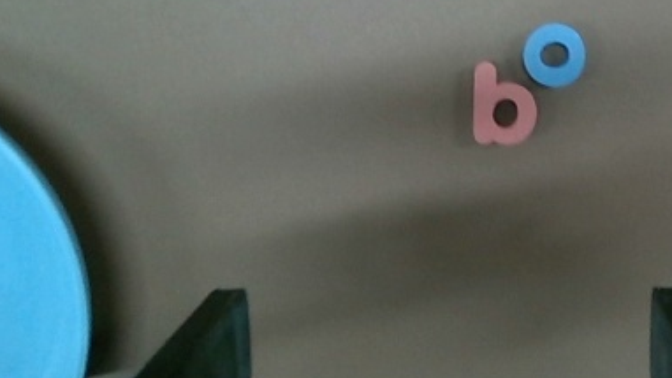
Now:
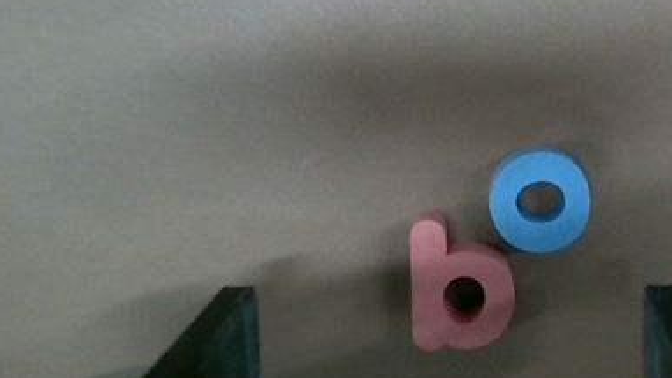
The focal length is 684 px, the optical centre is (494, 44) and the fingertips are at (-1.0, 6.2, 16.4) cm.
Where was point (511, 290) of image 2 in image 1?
[534, 109]
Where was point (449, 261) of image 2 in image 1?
[497, 88]
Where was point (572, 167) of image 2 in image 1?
[575, 34]
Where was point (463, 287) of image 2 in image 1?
[505, 104]
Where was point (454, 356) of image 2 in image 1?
[499, 148]
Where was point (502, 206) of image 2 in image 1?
[531, 56]
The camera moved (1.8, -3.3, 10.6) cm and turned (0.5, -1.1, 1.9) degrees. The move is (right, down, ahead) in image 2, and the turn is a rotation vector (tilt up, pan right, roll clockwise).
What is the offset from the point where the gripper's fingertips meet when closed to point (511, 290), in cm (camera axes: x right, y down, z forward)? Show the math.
In image 1: (534, 109)
Lens distortion: small
Without the rotation = (534, 109) rotated by (-0.5, 1.1, -1.9) degrees = (549, 114)
Parallax in y = 114 - 290 = -176 px
Pixels from centre = 114 - 44 = 70 px
Depth = (focal length * move down - pixels from centre * move ahead) / parallax = (684 * (-3.3) - 70 * 10.6) / (-176) = (-2257.2 - 742) / (-176) = -2999.2 / (-176) = 17.0 cm
Right of the camera = (x - centre x) * depth / focal length = (511 - 494) * 17.0 / 684 = 0.4 cm
Down from the camera = (y - centre y) * depth / focal length = (290 - 44) * 17.0 / 684 = 6.1 cm
Offset = (right, down, depth) - fingertips = (0.4, 6.1, 17.0) - (-1.0, 6.2, 16.4) = (1.4, -0.1, 0.6) cm
Is that point where the fingertips would close? maybe
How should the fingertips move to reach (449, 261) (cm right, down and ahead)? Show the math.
In image 1: (497, 88)
Lens distortion: small
Without the rotation = (497, 88) rotated by (-0.5, 1.1, -1.9) degrees = (512, 94)
Parallax in y = 94 - 261 = -167 px
Pixels from centre = 94 - 44 = 50 px
Depth = (focal length * move down - pixels from centre * move ahead) / parallax = (684 * (-3.3) - 50 * 10.6) / (-167) = (-2257.2 - 530) / (-167) = -2787.2 / (-167) = 16.7 cm
Right of the camera = (x - centre x) * depth / focal length = (449 - 494) * 16.7 / 684 = -1.1 cm
Down from the camera = (y - centre y) * depth / focal length = (261 - 44) * 16.7 / 684 = 5.3 cm
Offset = (right, down, depth) - fingertips = (-1.1, 5.3, 16.7) - (-1.0, 6.2, 16.4) = (-0.1, -0.9, 0.3) cm
Is that point where the fingertips would close? yes
